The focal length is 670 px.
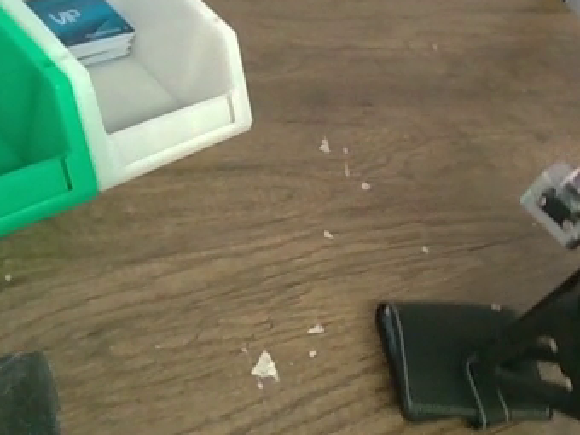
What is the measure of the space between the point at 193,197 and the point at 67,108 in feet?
0.354

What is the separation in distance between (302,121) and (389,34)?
190 millimetres

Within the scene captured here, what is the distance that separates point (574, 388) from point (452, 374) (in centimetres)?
7.7

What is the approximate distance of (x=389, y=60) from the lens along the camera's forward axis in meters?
0.626

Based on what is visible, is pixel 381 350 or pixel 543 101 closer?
pixel 381 350

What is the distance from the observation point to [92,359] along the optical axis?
36.1 cm

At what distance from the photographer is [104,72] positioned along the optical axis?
0.489 metres

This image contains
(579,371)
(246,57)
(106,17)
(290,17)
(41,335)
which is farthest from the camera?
(290,17)

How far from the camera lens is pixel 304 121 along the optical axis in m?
0.529

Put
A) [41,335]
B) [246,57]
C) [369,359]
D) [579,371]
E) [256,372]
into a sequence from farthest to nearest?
[246,57], [369,359], [256,372], [41,335], [579,371]

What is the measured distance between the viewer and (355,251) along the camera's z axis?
46.3 centimetres

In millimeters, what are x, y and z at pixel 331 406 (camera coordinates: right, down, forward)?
(24, 105, 385)

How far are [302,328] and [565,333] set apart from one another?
15.3 centimetres

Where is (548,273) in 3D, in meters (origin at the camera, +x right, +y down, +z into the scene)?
(0.201, 0.044, 0.510)

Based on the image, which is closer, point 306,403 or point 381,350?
point 306,403

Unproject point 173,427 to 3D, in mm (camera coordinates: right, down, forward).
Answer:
(-57, 104, 353)

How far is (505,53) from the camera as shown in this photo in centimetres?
71.1

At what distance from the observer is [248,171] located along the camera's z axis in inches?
18.81

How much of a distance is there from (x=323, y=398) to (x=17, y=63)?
0.825 feet

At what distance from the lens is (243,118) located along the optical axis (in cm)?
45.7

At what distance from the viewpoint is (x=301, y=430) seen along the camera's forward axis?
0.372m

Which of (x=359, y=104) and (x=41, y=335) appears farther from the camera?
(x=359, y=104)

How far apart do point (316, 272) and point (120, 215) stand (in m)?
0.127
